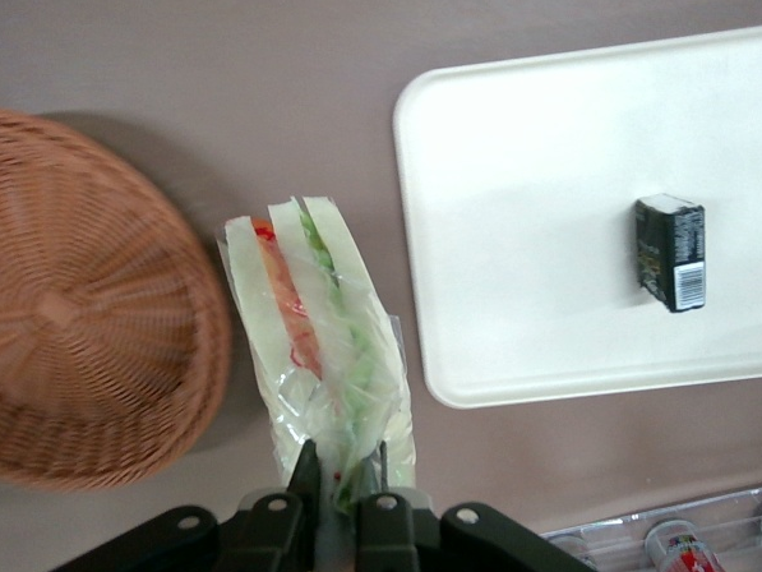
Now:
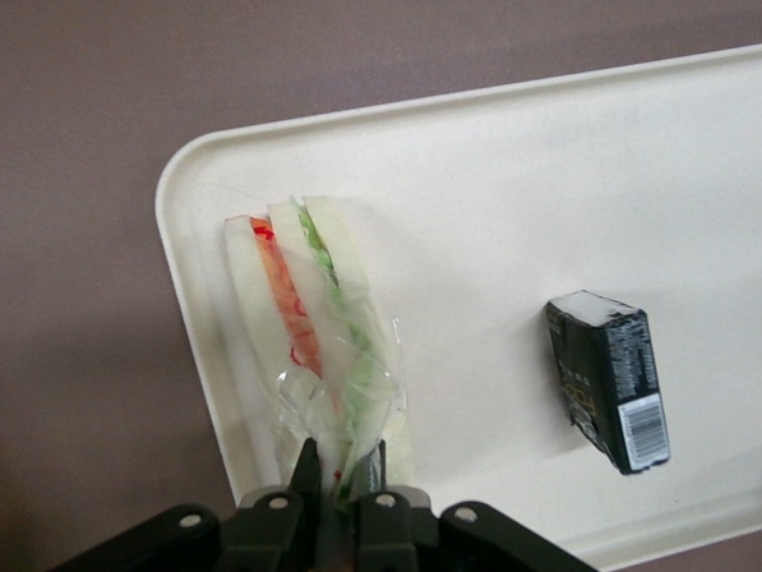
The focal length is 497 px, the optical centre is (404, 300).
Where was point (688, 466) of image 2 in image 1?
[720, 327]
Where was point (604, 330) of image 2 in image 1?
[673, 216]
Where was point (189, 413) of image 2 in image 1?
[393, 251]
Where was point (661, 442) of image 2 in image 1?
[700, 293]
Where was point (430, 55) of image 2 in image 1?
[582, 18]
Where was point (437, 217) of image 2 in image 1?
[569, 134]
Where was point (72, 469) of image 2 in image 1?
hidden
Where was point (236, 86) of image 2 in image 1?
[450, 37]
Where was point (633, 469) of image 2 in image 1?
[678, 309]
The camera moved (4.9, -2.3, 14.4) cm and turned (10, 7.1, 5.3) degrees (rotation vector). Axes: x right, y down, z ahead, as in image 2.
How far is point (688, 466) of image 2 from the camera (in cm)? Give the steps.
In image 1: (720, 327)
Lens distortion: small
Without the rotation = (720, 327) rotated by (-10, -7.1, -5.3) degrees = (649, 385)
Parallax in y = 385 - 466 = -81 px
Pixels from centre = 385 - 300 = 85 px
Depth = (focal length * move down - pixels from centre * move ahead) / parallax = (497 * (-2.3) - 85 * 14.4) / (-81) = (-1143.1 - 1224) / (-81) = -2367.1 / (-81) = 29.2 cm
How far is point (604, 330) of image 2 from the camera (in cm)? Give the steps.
In image 1: (673, 216)
Lens distortion: small
Without the rotation = (673, 216) rotated by (-10, -7.1, -5.3) degrees = (590, 286)
Parallax in y = 286 - 330 = -44 px
Pixels from centre = 286 - 300 = -14 px
Depth = (focal length * move down - pixels from centre * move ahead) / parallax = (497 * (-2.3) - (-14) * 14.4) / (-44) = (-1143.1 - (-201.6)) / (-44) = -941.5 / (-44) = 21.4 cm
